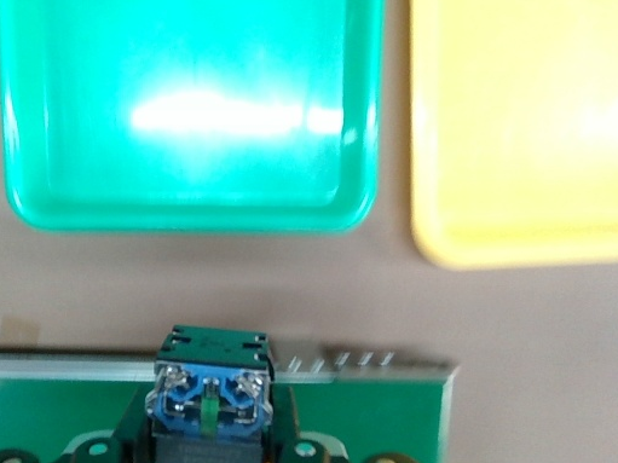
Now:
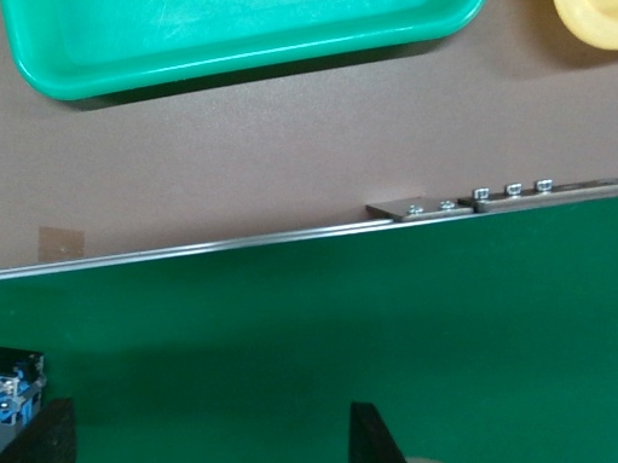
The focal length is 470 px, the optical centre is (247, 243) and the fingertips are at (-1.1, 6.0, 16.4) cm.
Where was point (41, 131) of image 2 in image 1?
[17, 244]
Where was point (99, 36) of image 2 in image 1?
[78, 179]
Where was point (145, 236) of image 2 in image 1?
[90, 335]
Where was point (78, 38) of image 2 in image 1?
[60, 175]
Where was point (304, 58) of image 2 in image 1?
[242, 228]
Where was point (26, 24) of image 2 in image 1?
[20, 168]
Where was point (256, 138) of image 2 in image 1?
[190, 278]
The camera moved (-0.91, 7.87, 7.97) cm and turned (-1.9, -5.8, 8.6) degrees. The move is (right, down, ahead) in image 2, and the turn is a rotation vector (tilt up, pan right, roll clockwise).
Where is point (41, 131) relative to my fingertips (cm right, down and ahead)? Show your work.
Same point in image 1: (17, 244)
Lens distortion: small
With the camera's turn undone = (17, 244) rotated by (1.9, 5.8, -8.6) degrees = (75, 258)
Disparity in y = 258 - 131 = 127 px
Pixels from centre = 258 - 243 = 15 px
Depth = (focal length · move down - pixels from centre · move ahead) / disparity = (470 · 7.87 - 15 · 7.97) / 127 = (3698.9 - 119.55) / 127 = 3579.35 / 127 = 28.2 cm
Right of the camera ≈ -12.5 cm
Down from the camera ≈ -6.8 cm
From the fingertips = (right, down, depth) - fingertips = (-12.5, -6.8, 28.2) - (-1.1, 6.0, 16.4) = (-11.4, -12.8, 11.8) cm
Between the fingers? no
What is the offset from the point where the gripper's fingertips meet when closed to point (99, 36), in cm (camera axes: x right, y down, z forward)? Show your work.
Same point in image 1: (78, 179)
Lens distortion: small
With the camera's turn undone = (78, 179) rotated by (1.9, 5.8, -8.6) degrees = (121, 187)
Disparity in y = 187 - 36 = 151 px
Pixels from centre = 187 - 243 = -56 px
Depth = (focal length · move down - pixels from centre · move ahead) / disparity = (470 · 7.87 - (-56) · 7.97) / 151 = (3698.9 - (-446.32)) / 151 = 4145.22 / 151 = 27.5 cm
Right of the camera = (x - centre x) · depth / focal length = (99 - 247) · 27.5 / 470 = -8.7 cm
Down from the camera = (y - centre y) · depth / focal length = (36 - 243) · 27.5 / 470 = -12.1 cm
From the fingertips = (right, down, depth) - fingertips = (-8.7, -12.1, 27.5) - (-1.1, 6.0, 16.4) = (-7.6, -18.1, 11.1) cm
Between the fingers? no
